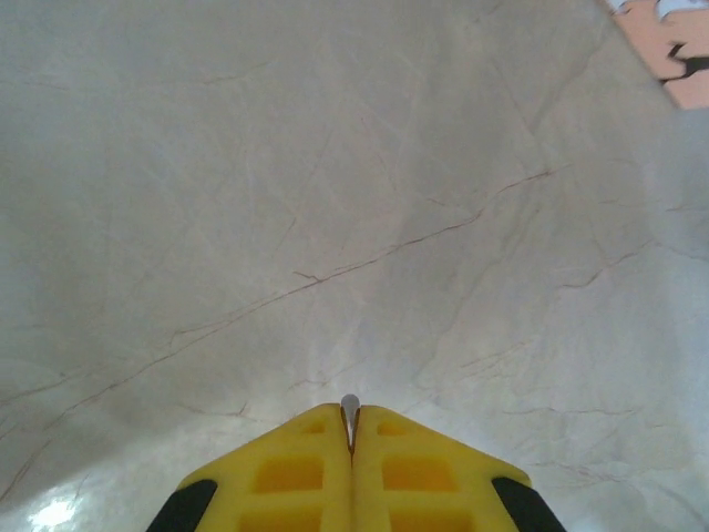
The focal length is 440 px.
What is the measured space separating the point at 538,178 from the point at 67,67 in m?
0.141

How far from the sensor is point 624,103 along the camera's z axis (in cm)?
17.3

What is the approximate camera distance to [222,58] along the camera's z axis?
0.096 m

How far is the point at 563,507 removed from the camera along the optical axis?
0.193 m

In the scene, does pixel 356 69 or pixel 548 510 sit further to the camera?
pixel 356 69

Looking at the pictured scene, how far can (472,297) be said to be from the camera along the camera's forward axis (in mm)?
146

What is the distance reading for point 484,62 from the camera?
13.4 centimetres

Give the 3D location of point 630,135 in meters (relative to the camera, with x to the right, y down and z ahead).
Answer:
(0.117, -0.054, 0.178)

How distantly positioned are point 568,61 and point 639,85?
0.155ft

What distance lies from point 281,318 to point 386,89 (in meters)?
0.068

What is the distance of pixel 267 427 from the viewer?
11.5 cm

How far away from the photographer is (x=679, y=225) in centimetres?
20.9

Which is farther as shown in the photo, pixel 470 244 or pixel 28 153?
pixel 470 244

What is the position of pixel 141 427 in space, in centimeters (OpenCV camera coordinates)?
(-4.8, 3.7, 9.9)

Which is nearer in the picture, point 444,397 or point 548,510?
point 548,510

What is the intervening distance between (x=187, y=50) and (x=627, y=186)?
17.7 cm

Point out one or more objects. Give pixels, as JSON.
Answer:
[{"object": "key", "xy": [349, 408]}]

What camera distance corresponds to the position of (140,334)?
0.316 ft
